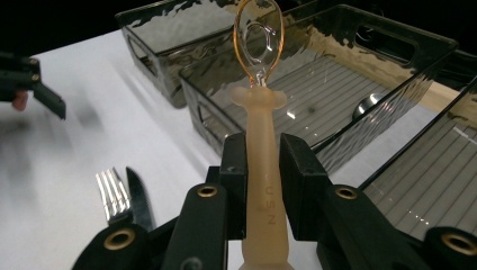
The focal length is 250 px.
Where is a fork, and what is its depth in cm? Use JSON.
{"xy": [115, 196], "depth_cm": 23.8}
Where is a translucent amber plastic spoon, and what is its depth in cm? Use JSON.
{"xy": [273, 251], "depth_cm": 7.4}
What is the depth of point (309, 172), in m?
0.072
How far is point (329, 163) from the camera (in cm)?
21.0
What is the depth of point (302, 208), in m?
0.073
